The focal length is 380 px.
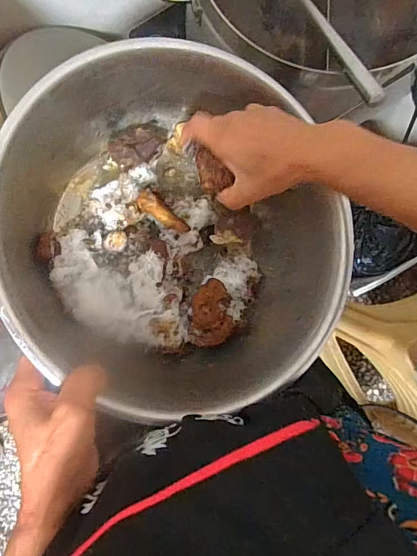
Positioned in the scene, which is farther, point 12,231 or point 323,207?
point 323,207

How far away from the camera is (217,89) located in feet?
1.292

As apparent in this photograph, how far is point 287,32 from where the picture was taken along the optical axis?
50.7 cm

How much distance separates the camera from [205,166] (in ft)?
1.203

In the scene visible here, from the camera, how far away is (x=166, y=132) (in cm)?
44.2

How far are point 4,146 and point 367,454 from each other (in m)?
0.312

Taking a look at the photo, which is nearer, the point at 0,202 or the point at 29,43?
the point at 0,202

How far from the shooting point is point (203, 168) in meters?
0.368

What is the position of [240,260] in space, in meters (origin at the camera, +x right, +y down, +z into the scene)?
(0.037, -0.025, 0.476)

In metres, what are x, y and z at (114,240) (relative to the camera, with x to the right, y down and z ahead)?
(-0.105, -0.043, 0.414)

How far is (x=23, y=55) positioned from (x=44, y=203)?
1.135ft

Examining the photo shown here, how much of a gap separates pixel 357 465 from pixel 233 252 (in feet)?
1.028

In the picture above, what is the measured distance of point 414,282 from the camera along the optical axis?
1083 mm

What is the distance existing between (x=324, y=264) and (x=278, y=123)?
168 mm

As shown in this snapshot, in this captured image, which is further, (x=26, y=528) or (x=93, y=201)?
(x=93, y=201)

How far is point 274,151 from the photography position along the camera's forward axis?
1.023 feet

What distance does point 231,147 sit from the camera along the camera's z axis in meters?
0.330

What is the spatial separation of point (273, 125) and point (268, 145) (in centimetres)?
1.9

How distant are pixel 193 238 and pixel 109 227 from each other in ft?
0.316

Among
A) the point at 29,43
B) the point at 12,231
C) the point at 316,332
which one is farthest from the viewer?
the point at 29,43

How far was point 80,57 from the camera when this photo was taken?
0.990 feet

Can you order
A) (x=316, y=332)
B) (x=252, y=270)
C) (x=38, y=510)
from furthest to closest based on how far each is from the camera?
(x=252, y=270)
(x=316, y=332)
(x=38, y=510)

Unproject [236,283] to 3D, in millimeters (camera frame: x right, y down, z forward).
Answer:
(31, 3, 461)
